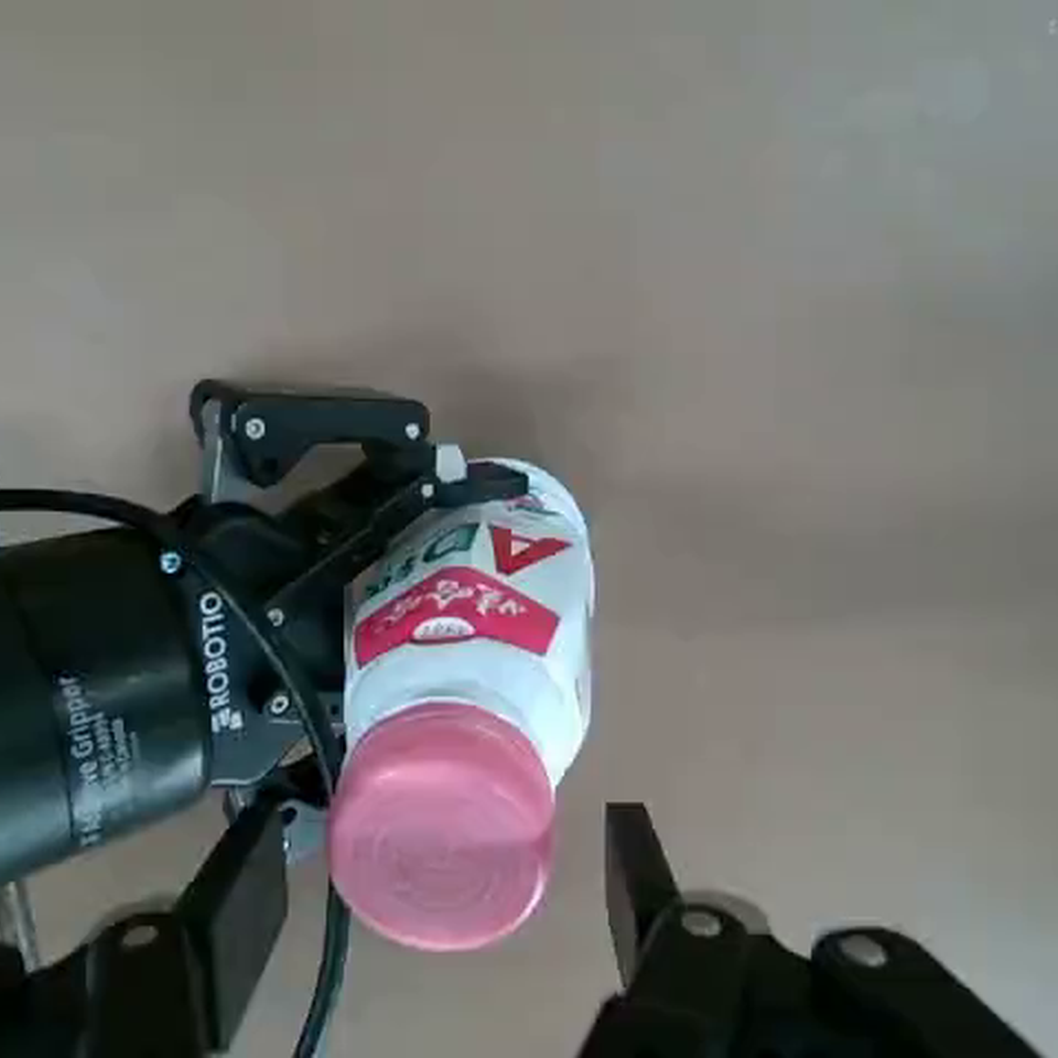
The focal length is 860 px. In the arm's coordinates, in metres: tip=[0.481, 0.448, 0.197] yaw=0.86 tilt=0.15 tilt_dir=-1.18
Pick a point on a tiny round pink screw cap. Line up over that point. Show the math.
Tiny round pink screw cap: pixel (444, 851)
Going straight down, the gripper lands at: (449, 831)
Gap right in the picture ≈ 0.000 m
Gap up in the picture ≈ 0.004 m
Picture right, in the arm's axes = (cos(yaw), sin(yaw)) = (cos(0.86), sin(0.86)) = (0.652, 0.758)
Picture up, in the arm's axes = (-sin(yaw), cos(yaw)) = (-0.758, 0.652)
Move = gap right · picture right + gap up · picture up = 0.000 · (0.652, 0.758) + 0.004 · (-0.758, 0.652) = (-0.003, 0.003) m
Goal = tip + move = (0.481, 0.448) + (-0.003, 0.003) = (0.478, 0.451) m
Length of the move = √((-0.003)² + 0.003²) = 0.004 m
Lined up to begin with (within 0.02 m)? 0.004 < 0.02, so yes
